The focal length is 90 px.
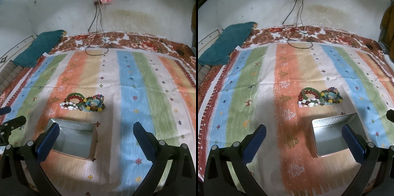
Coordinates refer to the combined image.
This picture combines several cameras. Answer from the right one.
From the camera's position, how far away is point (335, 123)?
0.26 metres

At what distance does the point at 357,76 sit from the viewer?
0.41 meters

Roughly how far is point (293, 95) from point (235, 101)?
0.761ft

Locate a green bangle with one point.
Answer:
(310, 92)

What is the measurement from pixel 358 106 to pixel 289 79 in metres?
0.30

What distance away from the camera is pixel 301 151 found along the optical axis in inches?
8.62

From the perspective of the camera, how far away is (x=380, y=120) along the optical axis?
26.5cm

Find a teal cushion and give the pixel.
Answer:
[227,44]

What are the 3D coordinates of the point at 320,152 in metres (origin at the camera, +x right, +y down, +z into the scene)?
(0.065, 0.151, 0.220)

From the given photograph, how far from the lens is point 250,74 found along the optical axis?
0.39 meters

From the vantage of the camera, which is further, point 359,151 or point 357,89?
point 357,89

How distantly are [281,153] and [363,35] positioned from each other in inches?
56.82

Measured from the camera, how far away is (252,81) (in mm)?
369

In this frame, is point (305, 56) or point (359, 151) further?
point (305, 56)

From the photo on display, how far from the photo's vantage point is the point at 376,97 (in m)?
0.34

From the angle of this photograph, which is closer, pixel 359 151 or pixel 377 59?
pixel 359 151

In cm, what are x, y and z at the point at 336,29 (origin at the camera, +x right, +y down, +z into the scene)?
(43.9, -78.2, 76.2)

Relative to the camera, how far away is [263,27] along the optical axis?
2.382 ft

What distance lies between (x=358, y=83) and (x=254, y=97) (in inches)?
18.67

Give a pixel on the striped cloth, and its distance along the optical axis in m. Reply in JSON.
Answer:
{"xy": [249, 90], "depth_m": 0.336}
